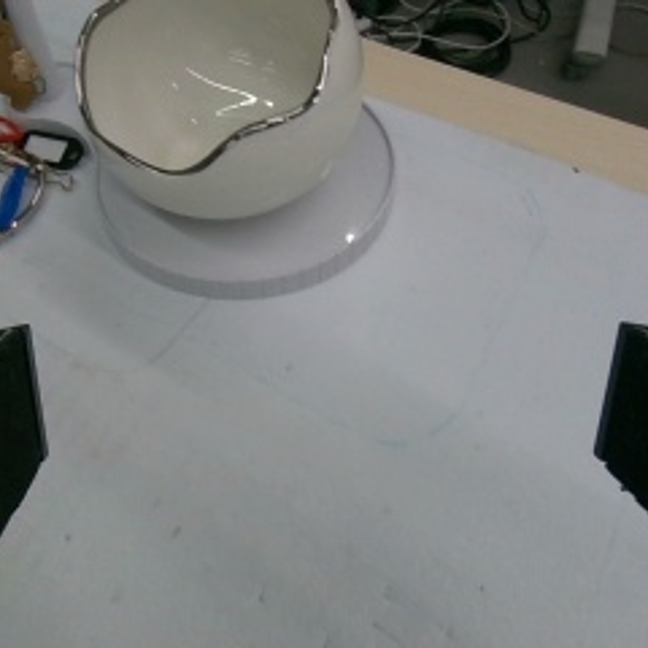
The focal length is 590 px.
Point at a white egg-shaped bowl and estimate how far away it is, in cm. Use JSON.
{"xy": [220, 79], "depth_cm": 32.1}
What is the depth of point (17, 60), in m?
0.33
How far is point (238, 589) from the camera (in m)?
0.23
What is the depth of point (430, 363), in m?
0.27
